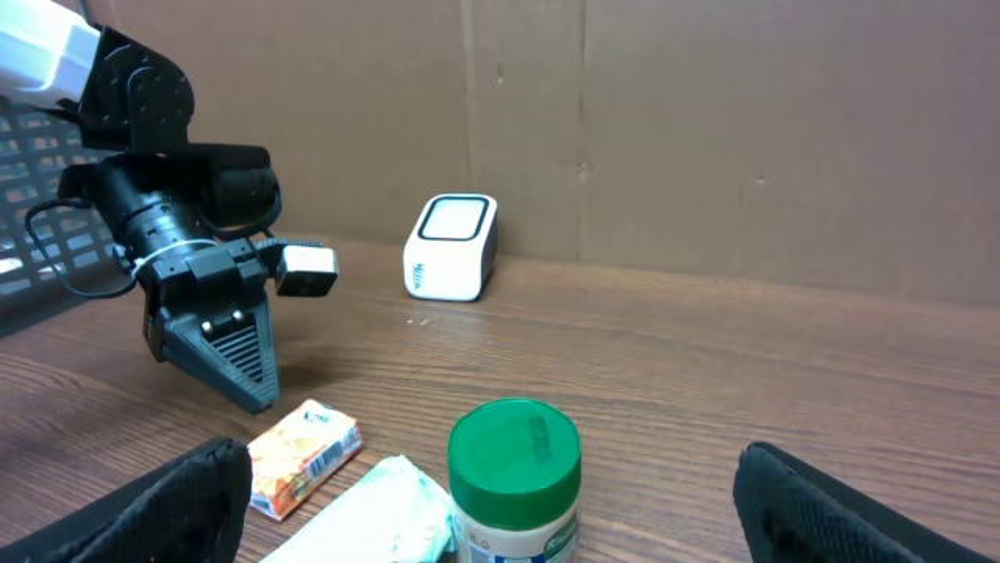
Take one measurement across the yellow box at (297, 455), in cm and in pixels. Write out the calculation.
Physical span: about 5.1 cm
Edge pixels: (272, 427), (321, 481)
Apparent span = sqrt((321 - 272)^2 + (481 - 427)^2) = 73 px
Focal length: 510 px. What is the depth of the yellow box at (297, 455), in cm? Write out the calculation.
Depth = focal length * physical span / apparent span = 510 * 5.1 / 73 = 35.6 cm
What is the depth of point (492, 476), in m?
0.230
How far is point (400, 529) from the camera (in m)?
0.267
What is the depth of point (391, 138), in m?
0.692
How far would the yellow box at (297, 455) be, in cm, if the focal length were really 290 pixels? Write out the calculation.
Depth = focal length * physical span / apparent span = 290 * 5.1 / 73 = 20.3 cm
